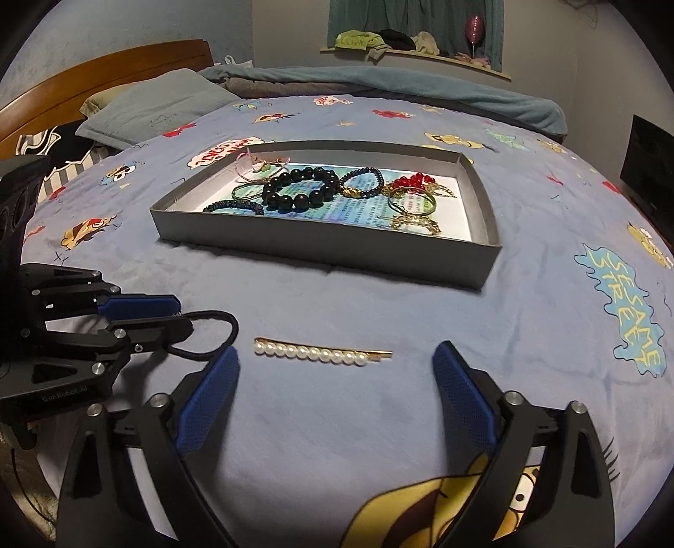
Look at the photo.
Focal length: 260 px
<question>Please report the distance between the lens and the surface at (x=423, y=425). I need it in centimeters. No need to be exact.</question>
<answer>9 cm</answer>
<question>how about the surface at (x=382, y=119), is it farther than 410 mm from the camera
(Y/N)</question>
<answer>Y</answer>
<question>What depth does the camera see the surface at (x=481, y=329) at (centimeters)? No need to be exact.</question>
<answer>13 cm</answer>
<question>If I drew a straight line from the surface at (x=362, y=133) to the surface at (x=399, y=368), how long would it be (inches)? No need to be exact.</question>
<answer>18 in</answer>
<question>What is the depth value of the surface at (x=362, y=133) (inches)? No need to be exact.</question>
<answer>17 in</answer>
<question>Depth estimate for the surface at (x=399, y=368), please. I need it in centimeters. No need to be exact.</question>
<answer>11 cm</answer>
